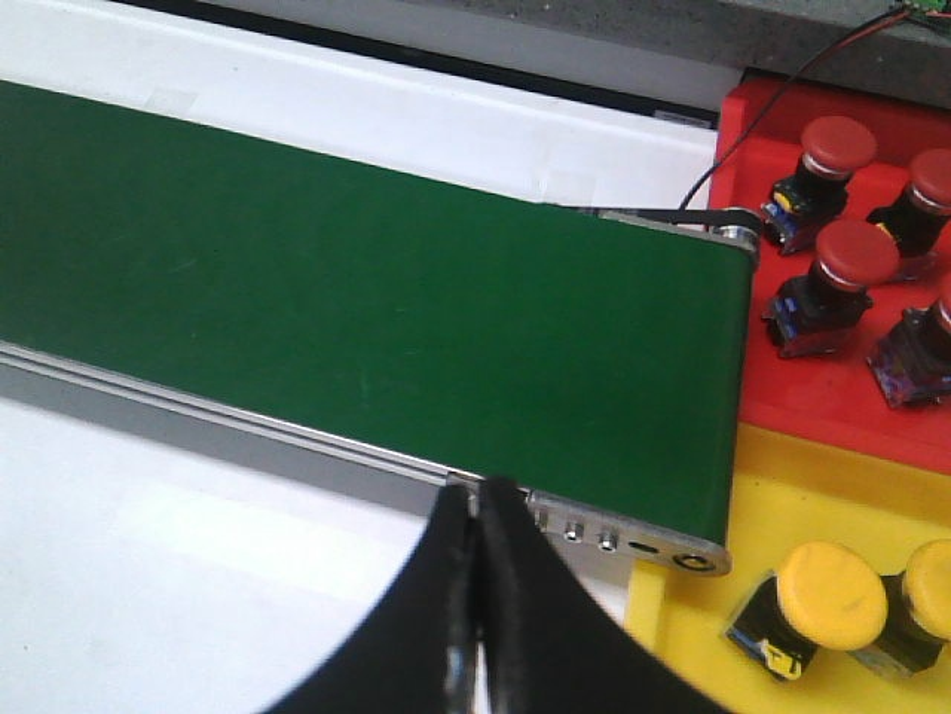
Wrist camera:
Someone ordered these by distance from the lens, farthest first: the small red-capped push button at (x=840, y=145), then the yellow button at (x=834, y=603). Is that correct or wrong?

correct

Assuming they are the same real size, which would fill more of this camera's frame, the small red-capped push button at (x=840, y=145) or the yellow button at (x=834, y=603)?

the yellow button

